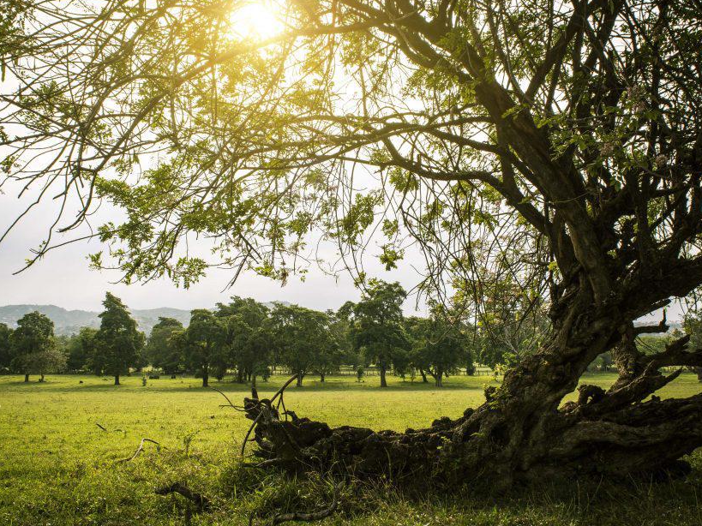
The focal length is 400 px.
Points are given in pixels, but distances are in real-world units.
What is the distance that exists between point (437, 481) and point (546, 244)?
524 cm

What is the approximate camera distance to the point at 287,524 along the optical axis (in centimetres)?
449

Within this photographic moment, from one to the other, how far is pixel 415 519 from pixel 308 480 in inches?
72.5

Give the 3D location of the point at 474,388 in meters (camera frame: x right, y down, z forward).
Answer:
(12.61, 12.92, 41.56)

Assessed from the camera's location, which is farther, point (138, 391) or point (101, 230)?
point (138, 391)

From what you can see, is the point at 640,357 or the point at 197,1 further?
the point at 640,357

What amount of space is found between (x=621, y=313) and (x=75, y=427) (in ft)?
56.5

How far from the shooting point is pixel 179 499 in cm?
553

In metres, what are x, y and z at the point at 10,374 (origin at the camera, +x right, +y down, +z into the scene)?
(-53.12, 17.49, 61.23)

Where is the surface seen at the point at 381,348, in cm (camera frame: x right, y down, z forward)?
(358, 1010, 4753)

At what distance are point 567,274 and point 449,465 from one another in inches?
141

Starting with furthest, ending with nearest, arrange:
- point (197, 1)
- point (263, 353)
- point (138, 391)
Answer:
point (263, 353) > point (138, 391) > point (197, 1)

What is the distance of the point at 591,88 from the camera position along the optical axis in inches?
230

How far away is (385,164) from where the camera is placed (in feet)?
19.0

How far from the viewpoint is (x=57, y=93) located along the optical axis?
8.35ft

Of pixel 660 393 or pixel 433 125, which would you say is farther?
pixel 660 393

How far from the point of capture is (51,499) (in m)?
5.92

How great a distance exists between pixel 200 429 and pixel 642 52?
48.0 feet

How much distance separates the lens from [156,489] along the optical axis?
5580mm

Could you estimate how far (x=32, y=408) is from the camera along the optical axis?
21227mm

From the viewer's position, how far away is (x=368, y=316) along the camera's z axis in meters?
18.6

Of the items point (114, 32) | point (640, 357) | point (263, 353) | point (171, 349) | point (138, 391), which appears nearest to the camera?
point (114, 32)

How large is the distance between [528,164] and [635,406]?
3832 millimetres
